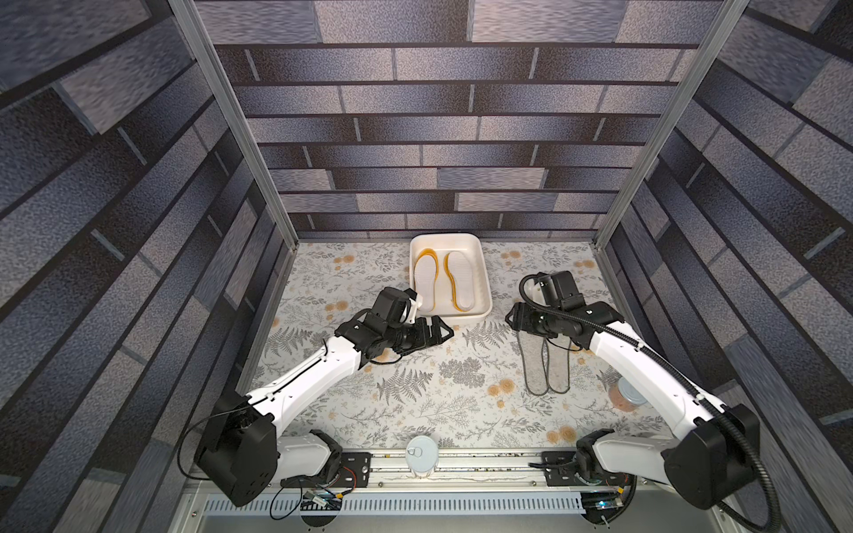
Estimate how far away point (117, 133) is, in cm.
56.2
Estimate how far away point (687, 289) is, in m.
0.850
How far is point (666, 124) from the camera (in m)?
0.893
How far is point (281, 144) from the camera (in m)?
0.969
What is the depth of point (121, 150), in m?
0.570
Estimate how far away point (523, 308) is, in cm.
73.1
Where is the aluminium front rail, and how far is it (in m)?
(489, 467), 0.774 m
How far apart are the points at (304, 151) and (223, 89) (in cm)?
24.0
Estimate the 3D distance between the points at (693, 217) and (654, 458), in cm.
63.1
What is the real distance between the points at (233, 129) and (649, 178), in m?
1.244
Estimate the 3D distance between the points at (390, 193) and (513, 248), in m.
0.498
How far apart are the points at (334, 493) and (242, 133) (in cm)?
96.2
